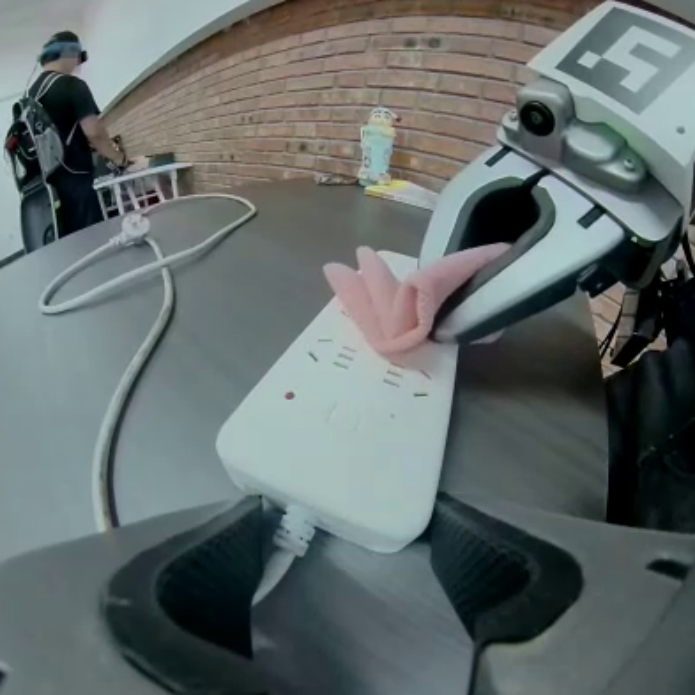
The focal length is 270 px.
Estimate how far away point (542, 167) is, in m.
0.099
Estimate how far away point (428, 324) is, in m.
0.113
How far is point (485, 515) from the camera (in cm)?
6.3
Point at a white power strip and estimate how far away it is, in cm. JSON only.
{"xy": [340, 435], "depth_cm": 10.0}
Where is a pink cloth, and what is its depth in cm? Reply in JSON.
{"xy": [384, 301], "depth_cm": 14.2}
